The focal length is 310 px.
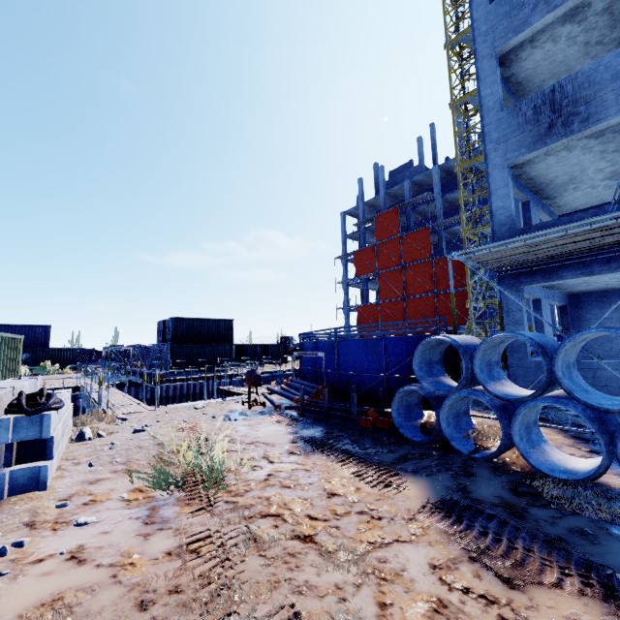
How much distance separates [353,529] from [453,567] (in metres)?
1.11

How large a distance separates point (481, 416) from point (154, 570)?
675cm

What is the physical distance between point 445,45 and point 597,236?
25645 millimetres

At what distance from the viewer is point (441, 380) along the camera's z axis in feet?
23.1

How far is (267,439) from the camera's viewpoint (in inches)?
290

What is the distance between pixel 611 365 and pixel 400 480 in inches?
270

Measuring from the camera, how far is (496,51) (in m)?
10.4

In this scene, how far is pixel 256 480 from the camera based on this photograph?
5070mm

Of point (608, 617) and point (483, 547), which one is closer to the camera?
point (608, 617)

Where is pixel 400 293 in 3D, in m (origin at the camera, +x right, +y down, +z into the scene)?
(11.26, -2.11, 38.53)

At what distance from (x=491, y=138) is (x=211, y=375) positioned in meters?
23.7

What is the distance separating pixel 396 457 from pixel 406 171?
1891 inches

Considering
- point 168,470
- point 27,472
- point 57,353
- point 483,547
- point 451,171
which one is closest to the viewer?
point 483,547

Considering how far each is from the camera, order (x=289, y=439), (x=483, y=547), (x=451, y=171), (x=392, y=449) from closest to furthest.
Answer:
(x=483, y=547)
(x=392, y=449)
(x=289, y=439)
(x=451, y=171)

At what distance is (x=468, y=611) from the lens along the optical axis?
104 inches

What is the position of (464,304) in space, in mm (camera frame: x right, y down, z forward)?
(16152, -557, 32406)

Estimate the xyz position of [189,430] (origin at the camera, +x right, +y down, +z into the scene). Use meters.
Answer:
(-3.02, 3.02, 7.75)

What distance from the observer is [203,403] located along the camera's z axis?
1205 cm

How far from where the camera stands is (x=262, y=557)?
3.21 metres

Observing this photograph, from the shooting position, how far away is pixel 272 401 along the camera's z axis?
1108 cm

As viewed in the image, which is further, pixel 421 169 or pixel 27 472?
pixel 421 169

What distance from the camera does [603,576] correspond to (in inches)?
112
